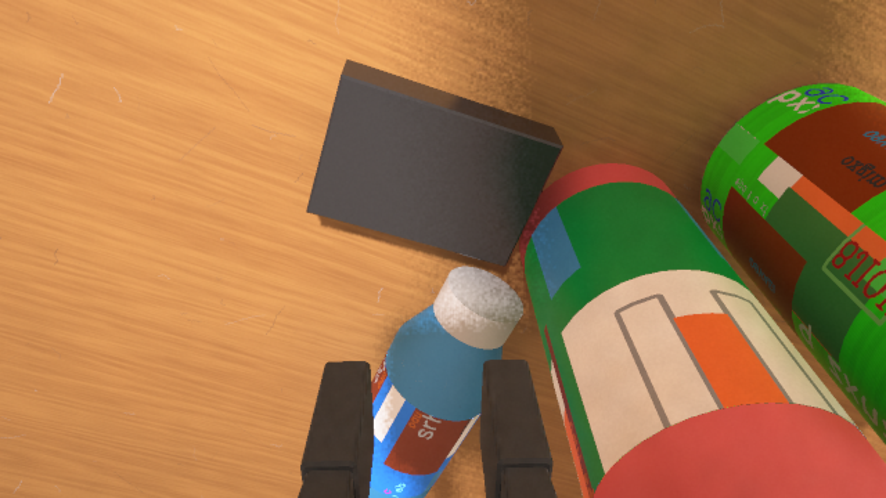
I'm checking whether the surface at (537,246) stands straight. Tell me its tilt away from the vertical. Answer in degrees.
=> 0
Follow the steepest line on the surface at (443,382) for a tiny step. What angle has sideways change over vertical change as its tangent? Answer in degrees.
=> 63
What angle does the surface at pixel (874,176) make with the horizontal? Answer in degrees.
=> 90
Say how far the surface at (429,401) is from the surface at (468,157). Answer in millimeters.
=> 88
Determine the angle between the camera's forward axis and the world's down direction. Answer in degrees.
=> 33
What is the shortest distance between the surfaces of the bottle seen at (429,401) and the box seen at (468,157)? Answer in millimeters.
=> 9
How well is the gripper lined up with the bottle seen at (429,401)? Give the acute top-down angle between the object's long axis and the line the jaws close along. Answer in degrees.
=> 67
